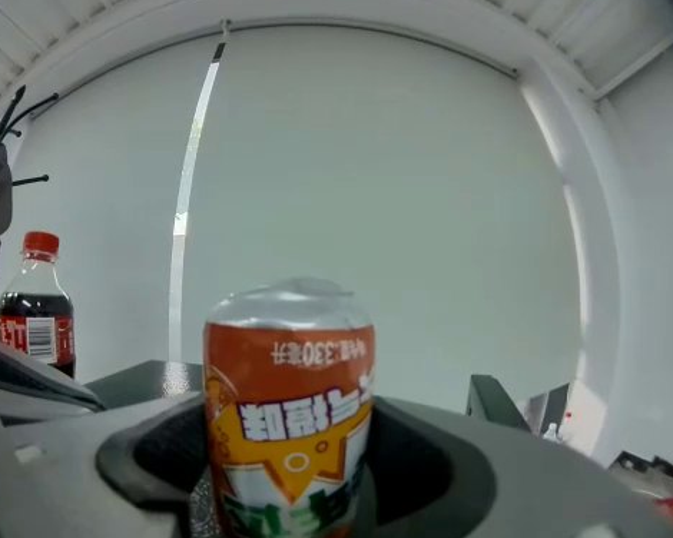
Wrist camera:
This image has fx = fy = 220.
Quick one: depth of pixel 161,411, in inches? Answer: ~1.8 inches
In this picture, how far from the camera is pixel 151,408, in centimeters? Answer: ~4.6 centimeters
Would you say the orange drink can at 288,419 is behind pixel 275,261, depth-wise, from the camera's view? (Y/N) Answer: N
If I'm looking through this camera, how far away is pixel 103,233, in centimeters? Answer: ~49.1 centimeters
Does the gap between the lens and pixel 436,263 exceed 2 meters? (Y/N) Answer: N
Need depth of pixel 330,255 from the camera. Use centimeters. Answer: ~61.3 centimeters
